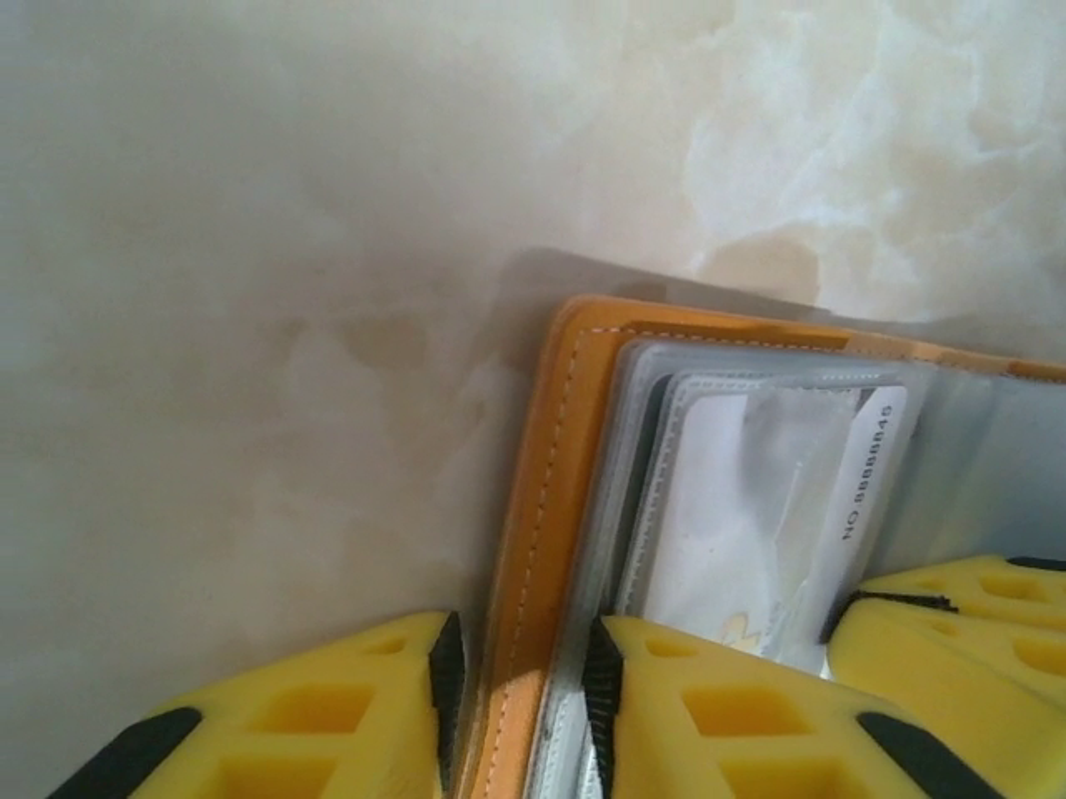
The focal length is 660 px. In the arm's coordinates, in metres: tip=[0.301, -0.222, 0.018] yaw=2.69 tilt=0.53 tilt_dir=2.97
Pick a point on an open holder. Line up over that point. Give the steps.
Open holder: pixel (533, 500)
Spot straight below the gripper: (527, 644)
Offset right in the picture ~ 0.001 m
Offset up in the picture ~ 0.024 m
Picture right, in the arm's axes = (cos(yaw), sin(yaw)) = (cos(2.69), sin(2.69)) = (-0.900, 0.436)
Picture up, in the arm's axes = (-sin(yaw), cos(yaw)) = (-0.436, -0.900)
Move = offset right * picture right + offset up * picture up = 0.001 * (-0.900, 0.436) + 0.024 * (-0.436, -0.900) = (-0.011, -0.021) m
Goal = tip + move = (0.301, -0.222) + (-0.011, -0.021) = (0.290, -0.243) m
Distance to move = sqrt((-0.011)**2 + (-0.021)**2) = 0.024 m
Lined up already (within 0.02 m)? 0.024 >= 0.02, so no
